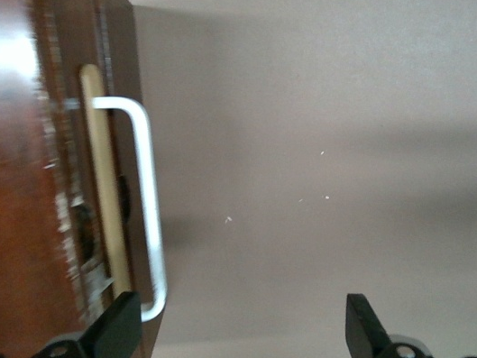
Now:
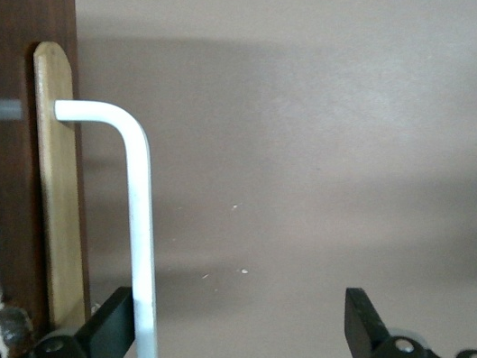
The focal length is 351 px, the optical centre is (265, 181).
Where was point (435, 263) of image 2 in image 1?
[459, 191]
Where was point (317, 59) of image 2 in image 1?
[387, 41]
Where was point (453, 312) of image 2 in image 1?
[469, 225]
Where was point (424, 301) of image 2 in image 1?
[449, 217]
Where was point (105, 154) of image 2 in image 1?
[236, 112]
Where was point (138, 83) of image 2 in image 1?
[259, 61]
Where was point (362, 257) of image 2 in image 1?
[408, 185]
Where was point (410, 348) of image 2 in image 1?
on the gripper
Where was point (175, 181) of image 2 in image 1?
[283, 131]
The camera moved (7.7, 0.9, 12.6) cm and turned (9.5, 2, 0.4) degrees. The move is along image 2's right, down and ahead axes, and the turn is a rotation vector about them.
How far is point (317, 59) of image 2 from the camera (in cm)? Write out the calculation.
Same point in image 1: (387, 41)
Lens distortion: small
Corrected for the turn = (387, 41) rotated by (-9.5, -2, -0.4) degrees = (367, 105)
Parallax in x = 367 - 317 = 50 px
Pixels from centre = 367 - 265 = 102 px
Depth = (focal length · move right - pixels from centre · move ahead) / parallax = (351 · 7.7 - 102 · 12.6) / 50 = (2702.7 - 1285.2) / 50 = 1417.5 / 50 = 28.4 cm
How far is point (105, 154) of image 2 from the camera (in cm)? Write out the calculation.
Same point in image 1: (236, 112)
Lens distortion: small
Corrected for the turn = (236, 112) rotated by (-9.5, -2, -0.4) degrees = (224, 171)
Parallax in x = 224 - 105 = 119 px
Pixels from centre = 224 - 265 = -41 px
Depth = (focal length · move right - pixels from centre · move ahead) / parallax = (351 · 7.7 - (-41) · 12.6) / 119 = (2702.7 - (-516.6)) / 119 = 3219.3 / 119 = 27.1 cm
